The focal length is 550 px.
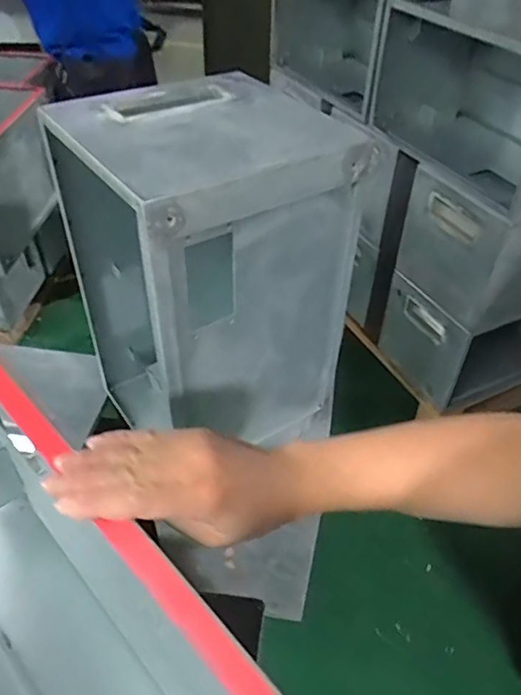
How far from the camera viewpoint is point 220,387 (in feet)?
2.54

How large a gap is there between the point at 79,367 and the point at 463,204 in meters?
0.93

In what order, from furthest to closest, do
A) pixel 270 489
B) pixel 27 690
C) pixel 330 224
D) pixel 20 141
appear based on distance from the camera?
pixel 20 141 → pixel 330 224 → pixel 27 690 → pixel 270 489

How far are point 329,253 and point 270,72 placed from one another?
4.640ft

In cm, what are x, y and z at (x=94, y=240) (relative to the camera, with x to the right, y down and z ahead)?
(-25.8, -16.7, 86.8)

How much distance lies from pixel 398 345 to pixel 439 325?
0.18m

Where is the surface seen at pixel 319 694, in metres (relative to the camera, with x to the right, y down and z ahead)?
(0.123, 0.725, 1.125)

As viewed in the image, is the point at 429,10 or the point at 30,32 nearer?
the point at 429,10

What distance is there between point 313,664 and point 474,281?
38.41 inches

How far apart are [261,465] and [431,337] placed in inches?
48.53

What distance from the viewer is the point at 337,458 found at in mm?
346

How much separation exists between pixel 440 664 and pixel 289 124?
1.17 meters

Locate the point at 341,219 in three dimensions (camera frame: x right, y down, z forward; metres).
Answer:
(0.108, -0.171, 0.741)

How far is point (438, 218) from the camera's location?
4.436ft

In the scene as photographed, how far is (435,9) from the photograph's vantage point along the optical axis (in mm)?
1241

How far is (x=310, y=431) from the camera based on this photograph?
1.03 meters

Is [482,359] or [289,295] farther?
[482,359]

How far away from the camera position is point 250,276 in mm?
704

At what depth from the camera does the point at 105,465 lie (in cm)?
31.3

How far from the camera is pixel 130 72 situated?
1758 mm

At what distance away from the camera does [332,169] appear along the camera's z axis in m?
0.66

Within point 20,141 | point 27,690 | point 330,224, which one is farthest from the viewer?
point 20,141

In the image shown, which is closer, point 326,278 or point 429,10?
point 326,278
